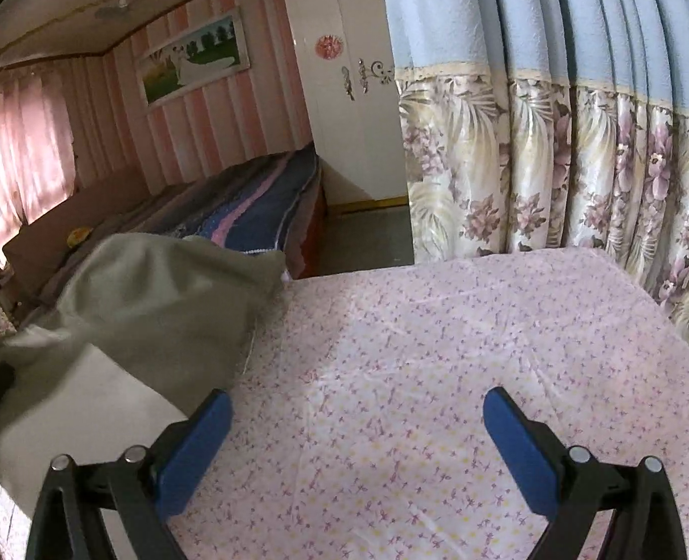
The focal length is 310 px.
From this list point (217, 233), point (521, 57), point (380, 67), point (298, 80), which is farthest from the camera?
point (298, 80)

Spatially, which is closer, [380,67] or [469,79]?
[469,79]

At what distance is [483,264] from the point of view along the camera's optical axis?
36.4 cm

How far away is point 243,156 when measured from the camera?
114.45 inches

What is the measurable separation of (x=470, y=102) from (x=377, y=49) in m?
2.208

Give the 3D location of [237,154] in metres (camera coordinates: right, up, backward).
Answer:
(-1.112, 1.315, -2.898)

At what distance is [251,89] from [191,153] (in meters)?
0.952

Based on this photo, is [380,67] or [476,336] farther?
[380,67]

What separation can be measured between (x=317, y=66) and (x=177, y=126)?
5.654 feet

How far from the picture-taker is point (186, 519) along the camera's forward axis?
0.158 m

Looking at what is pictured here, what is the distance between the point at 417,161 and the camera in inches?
16.14

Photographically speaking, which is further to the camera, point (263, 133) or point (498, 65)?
point (263, 133)

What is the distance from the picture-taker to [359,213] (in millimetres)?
2556

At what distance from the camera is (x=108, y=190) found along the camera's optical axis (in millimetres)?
2453

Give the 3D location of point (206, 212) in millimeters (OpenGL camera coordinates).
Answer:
(-786, 395, -1613)

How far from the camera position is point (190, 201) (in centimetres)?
199.2

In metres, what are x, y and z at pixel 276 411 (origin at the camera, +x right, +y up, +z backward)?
(-0.058, -0.110, -0.240)

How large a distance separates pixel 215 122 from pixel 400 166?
6.346ft

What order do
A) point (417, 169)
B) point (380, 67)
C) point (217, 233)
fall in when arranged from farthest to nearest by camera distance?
point (380, 67), point (217, 233), point (417, 169)

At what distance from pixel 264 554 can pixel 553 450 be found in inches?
7.46

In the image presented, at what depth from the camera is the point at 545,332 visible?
25.1 cm

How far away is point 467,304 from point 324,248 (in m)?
1.863

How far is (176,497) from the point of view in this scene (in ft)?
0.197
